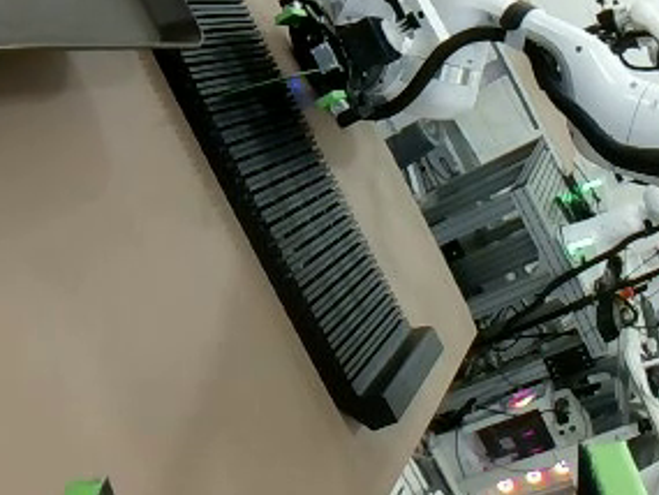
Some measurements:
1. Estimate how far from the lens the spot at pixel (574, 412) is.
2.79 metres
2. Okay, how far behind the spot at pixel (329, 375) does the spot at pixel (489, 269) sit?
2.05 metres
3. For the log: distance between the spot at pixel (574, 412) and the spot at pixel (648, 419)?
0.28 metres
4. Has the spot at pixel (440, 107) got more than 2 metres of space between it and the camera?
no
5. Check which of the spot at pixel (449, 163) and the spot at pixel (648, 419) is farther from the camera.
the spot at pixel (449, 163)
